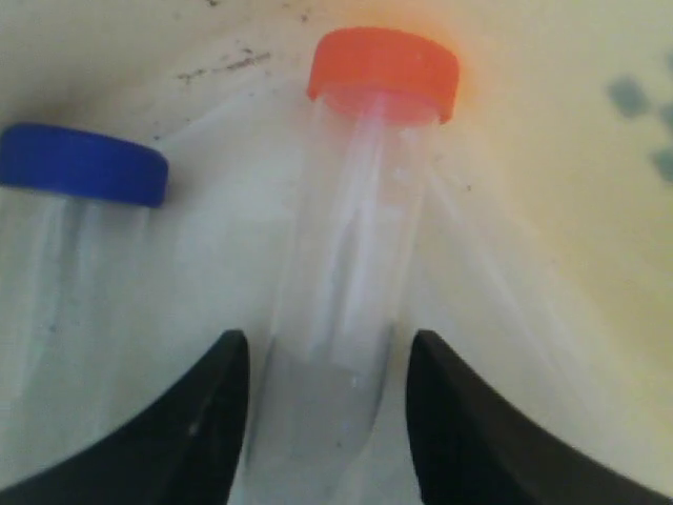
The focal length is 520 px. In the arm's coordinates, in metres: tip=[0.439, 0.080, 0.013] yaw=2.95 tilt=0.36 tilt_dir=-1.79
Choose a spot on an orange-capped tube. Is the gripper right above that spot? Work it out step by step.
Orange-capped tube: pixel (363, 210)
Where the gripper would land: (331, 360)
Gap right in the image ≈ 0.006 m
Gap up in the image ≈ 0.037 m
Image right, in the arm's axes = (cos(yaw), sin(yaw)) = (cos(2.95), sin(2.95)) = (-0.982, 0.190)
Image up, in the arm's axes = (-sin(yaw), cos(yaw)) = (-0.190, -0.982)
Move = gap right * image right + gap up * image up = 0.006 * (-0.982, 0.190) + 0.037 * (-0.190, -0.982) = (-0.013, -0.035) m
Goal = tip + move = (0.439, 0.080) + (-0.013, -0.035) = (0.426, 0.045) m
Length of the move = sqrt((-0.013)^2 + (-0.035)^2) = 0.037 m
Lined up (within 0.02 m)? 0.037 >= 0.02, so no
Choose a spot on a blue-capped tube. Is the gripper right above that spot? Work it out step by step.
Blue-capped tube: pixel (74, 210)
Where the gripper would land: (331, 360)
Gap right in the image ≈ -0.065 m
Gap up in the image ≈ 0.035 m
Image right, in the arm's axes = (cos(yaw), sin(yaw)) = (cos(2.95), sin(2.95)) = (-0.982, 0.190)
Image up, in the arm's axes = (-sin(yaw), cos(yaw)) = (-0.190, -0.982)
Move = gap right * image right + gap up * image up = -0.065 * (-0.982, 0.190) + 0.035 * (-0.190, -0.982) = (0.057, -0.047) m
Goal = tip + move = (0.439, 0.080) + (0.057, -0.047) = (0.496, 0.033) m
Length of the move = sqrt(0.057^2 + (-0.047)^2) = 0.074 m
Lined up (within 0.02 m)? 0.074 >= 0.02, so no
